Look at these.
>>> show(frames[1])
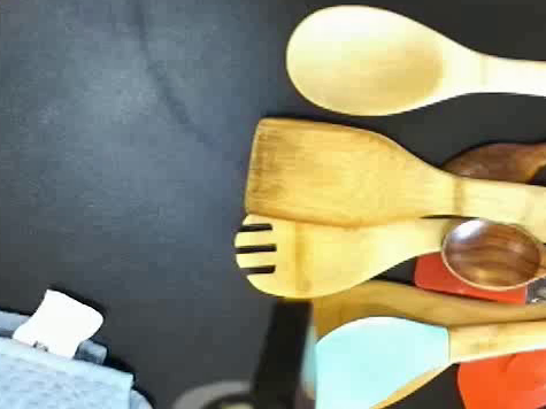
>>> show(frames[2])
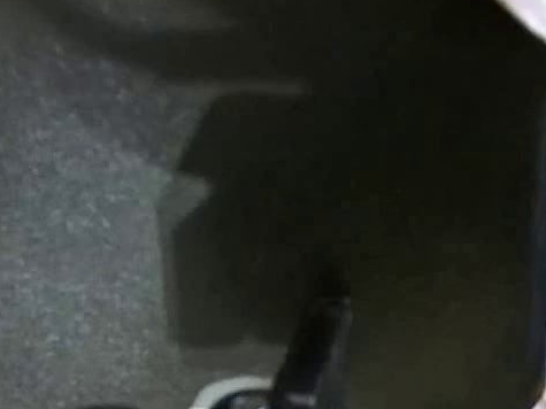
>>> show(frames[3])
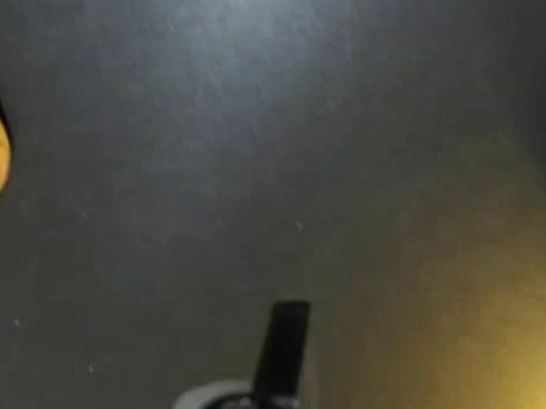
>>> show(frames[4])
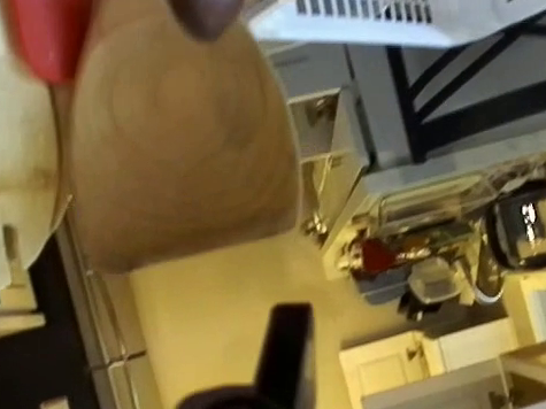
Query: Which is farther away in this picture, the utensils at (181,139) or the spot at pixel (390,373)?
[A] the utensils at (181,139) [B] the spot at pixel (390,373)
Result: B
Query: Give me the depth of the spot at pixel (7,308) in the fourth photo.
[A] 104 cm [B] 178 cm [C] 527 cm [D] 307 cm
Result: D
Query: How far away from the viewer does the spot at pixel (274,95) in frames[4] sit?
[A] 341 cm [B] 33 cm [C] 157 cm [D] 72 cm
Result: B
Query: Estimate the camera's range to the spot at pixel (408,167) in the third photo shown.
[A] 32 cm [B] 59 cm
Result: A
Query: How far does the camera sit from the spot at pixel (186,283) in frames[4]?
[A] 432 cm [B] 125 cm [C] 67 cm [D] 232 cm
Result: A
